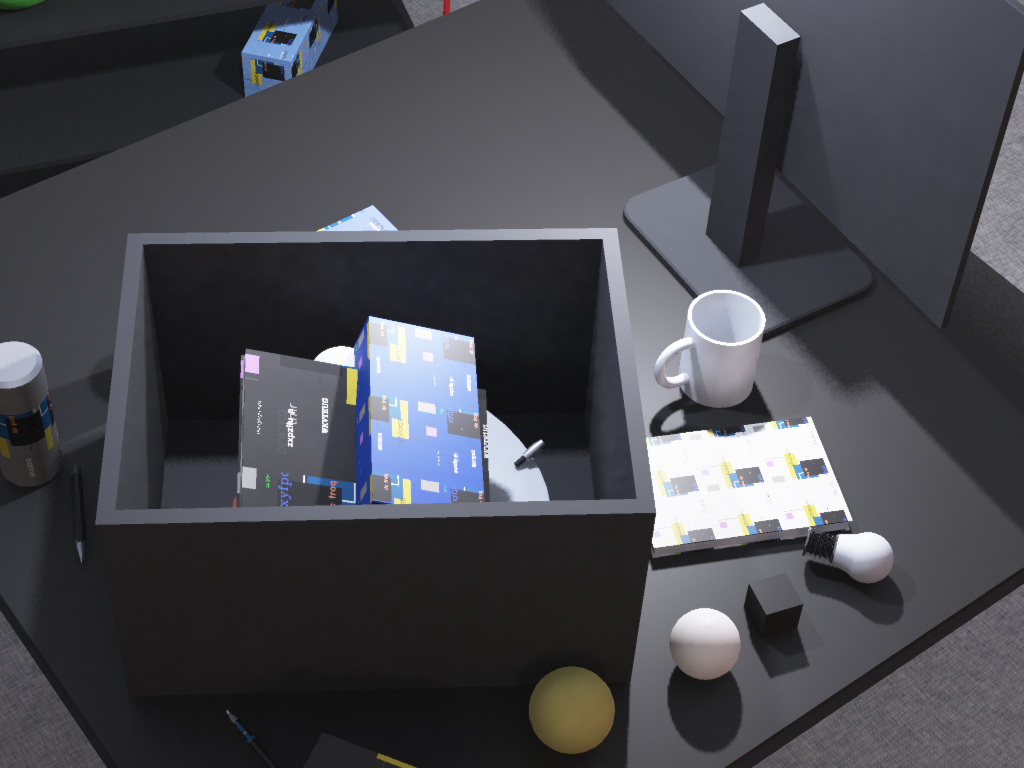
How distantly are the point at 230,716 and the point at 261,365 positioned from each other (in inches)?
10.95

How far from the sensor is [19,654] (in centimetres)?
232.6

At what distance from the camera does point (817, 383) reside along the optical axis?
5.793 feet

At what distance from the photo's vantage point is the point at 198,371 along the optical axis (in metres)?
1.655

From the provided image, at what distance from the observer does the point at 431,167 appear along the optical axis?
1.947 m

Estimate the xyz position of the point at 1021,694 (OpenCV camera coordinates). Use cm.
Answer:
(62.7, 38.2, 234.4)

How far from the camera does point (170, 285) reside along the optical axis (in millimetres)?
1576

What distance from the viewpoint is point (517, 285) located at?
5.247 feet

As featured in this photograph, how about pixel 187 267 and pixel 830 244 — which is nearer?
pixel 187 267

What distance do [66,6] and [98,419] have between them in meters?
0.758

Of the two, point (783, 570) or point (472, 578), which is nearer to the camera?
point (472, 578)

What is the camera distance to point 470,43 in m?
2.088

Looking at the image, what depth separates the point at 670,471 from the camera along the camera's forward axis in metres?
1.669

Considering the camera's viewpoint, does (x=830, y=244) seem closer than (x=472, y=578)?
No

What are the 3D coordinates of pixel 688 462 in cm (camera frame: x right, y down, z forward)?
(15.5, 6.9, 167.6)

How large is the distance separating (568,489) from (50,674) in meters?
0.464

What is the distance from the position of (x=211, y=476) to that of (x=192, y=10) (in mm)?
815
